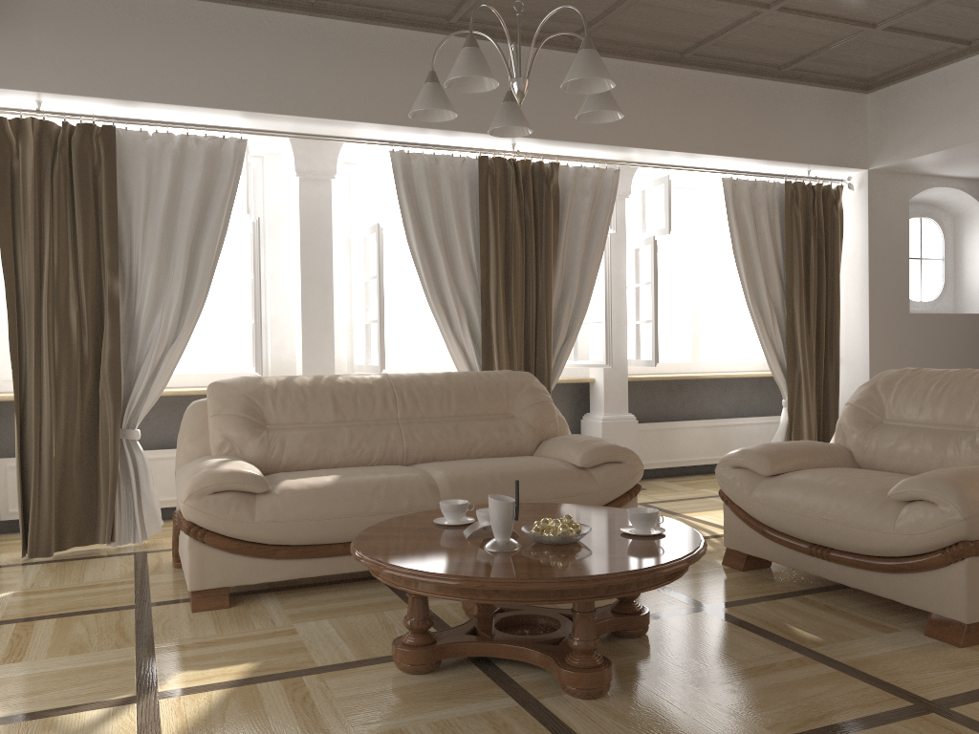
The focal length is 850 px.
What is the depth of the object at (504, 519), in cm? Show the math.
Endpoints: (501, 494), (501, 552)
Actual size ≈ 18.0 cm
Size in the image = 552 - 494 = 58 px
Depth = focal length * actual size / size in the image = 850 * 18.0 / 58 = 263.8 cm
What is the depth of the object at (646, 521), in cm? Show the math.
Endpoints: (628, 520), (661, 520)
Actual size ≈ 11.0 cm
Size in the image = 661 - 628 = 33 px
Depth = focal length * actual size / size in the image = 850 * 11.0 / 33 = 283.3 cm
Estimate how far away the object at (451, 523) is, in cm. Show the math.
Endpoints: (432, 520), (476, 520)
Actual size ≈ 15.4 cm
Size in the image = 476 - 432 = 44 px
Depth = focal length * actual size / size in the image = 850 * 15.4 / 44 = 297.5 cm
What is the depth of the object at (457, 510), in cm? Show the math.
Endpoints: (439, 506), (472, 506)
Actual size ≈ 11.5 cm
Size in the image = 472 - 439 = 33 px
Depth = focal length * actual size / size in the image = 850 * 11.5 / 33 = 296.2 cm
